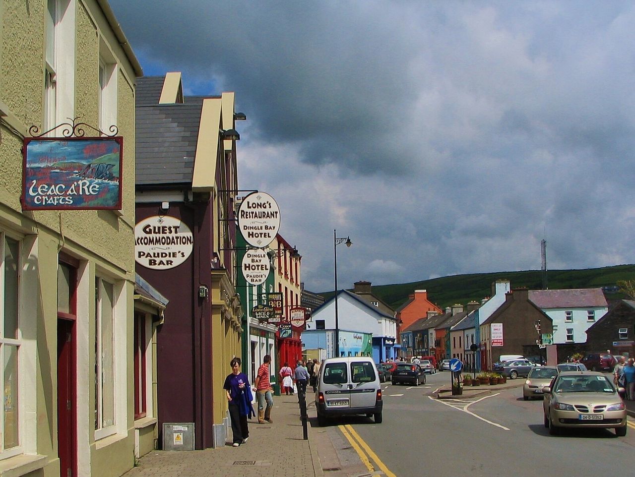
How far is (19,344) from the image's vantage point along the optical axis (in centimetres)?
727

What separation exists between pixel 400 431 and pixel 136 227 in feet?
27.3

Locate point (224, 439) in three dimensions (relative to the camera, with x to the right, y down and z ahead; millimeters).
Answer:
(-1959, 4248, 16219)

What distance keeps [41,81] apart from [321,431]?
1412 centimetres

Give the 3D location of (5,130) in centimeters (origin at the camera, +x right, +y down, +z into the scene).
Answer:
(-276, -96, 678)

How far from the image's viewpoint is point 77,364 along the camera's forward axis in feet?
30.2

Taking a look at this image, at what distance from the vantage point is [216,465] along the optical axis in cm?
1275

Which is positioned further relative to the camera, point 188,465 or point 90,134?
point 188,465

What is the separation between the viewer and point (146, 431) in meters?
13.9

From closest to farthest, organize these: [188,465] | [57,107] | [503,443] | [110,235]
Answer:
[57,107]
[110,235]
[188,465]
[503,443]

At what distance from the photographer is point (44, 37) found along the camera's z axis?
787 cm

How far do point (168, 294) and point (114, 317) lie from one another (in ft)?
13.3

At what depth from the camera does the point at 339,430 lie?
19609 mm

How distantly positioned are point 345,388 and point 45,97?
13892 millimetres

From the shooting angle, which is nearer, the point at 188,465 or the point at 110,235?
the point at 110,235

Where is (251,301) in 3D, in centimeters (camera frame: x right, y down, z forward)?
(-281, 268, 3250)

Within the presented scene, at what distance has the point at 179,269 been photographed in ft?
50.8

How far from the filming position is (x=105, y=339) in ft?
35.6

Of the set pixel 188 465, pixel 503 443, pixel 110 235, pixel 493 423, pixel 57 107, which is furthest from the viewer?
pixel 493 423

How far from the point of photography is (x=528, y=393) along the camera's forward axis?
102 feet

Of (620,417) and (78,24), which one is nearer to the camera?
(78,24)

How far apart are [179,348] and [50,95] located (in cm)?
775

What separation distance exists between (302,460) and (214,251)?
543 centimetres
